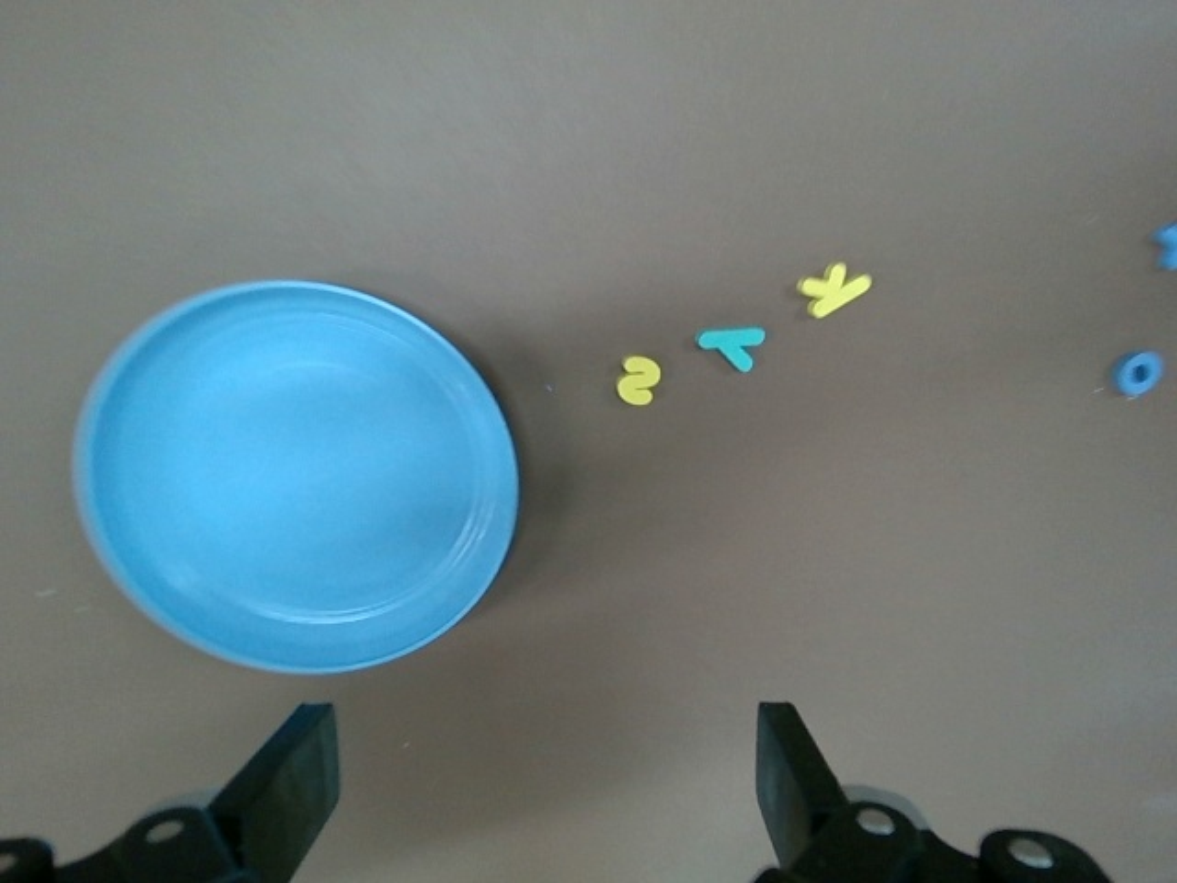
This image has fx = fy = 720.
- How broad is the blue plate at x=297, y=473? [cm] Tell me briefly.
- The physical width of the blue plate at x=297, y=473 comes out to 20cm.
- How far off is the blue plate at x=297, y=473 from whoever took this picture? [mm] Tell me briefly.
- In camera coordinates, the blue plate at x=297, y=473 has a depth of 349mm.
